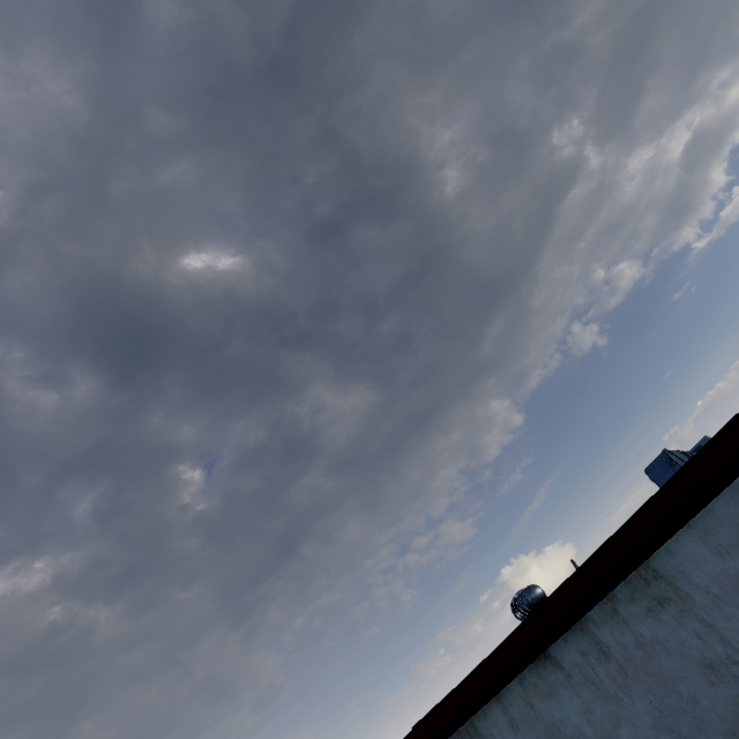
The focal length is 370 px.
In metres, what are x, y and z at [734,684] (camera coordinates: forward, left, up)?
(2.54, -2.51, -2.16)

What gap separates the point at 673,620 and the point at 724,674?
0.36m

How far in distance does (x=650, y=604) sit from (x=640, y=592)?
0.30 feet

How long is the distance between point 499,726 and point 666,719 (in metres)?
1.54

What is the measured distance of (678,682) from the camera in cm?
274

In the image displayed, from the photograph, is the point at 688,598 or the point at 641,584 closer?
the point at 688,598

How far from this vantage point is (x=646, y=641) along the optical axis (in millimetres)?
2908

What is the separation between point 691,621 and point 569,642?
3.22 ft

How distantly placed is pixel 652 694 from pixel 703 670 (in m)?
0.44

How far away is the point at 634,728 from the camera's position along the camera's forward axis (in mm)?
2877

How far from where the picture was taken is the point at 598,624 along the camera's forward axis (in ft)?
10.3

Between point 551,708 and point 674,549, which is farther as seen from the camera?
point 551,708

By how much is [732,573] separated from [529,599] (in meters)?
3.66

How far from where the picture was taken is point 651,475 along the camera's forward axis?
5.07 metres

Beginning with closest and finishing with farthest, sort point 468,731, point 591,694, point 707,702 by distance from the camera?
point 707,702 < point 591,694 < point 468,731

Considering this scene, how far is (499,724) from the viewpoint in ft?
11.8

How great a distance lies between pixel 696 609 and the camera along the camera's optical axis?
8.96 feet

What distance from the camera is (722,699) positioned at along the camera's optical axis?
2.57m

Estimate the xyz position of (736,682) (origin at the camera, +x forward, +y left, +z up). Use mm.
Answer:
(2533, -2513, -2149)

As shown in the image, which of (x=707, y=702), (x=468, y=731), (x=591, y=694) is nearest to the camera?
(x=707, y=702)

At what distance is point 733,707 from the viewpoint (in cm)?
252

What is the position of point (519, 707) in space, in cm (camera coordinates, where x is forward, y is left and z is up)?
(350, -141, -320)

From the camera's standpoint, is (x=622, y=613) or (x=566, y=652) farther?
(x=566, y=652)
